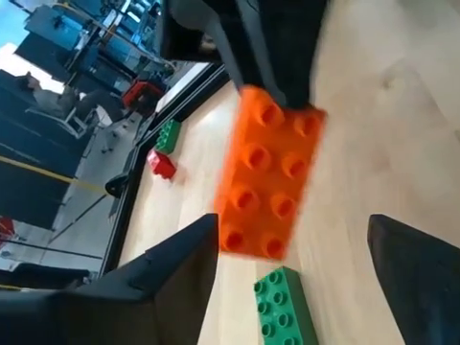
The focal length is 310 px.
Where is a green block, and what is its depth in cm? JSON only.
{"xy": [287, 327], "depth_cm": 20.6}
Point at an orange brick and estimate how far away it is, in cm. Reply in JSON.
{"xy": [277, 134], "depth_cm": 11.3}
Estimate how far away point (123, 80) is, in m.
3.951
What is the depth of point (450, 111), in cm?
21.8
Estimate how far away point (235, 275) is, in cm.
29.4
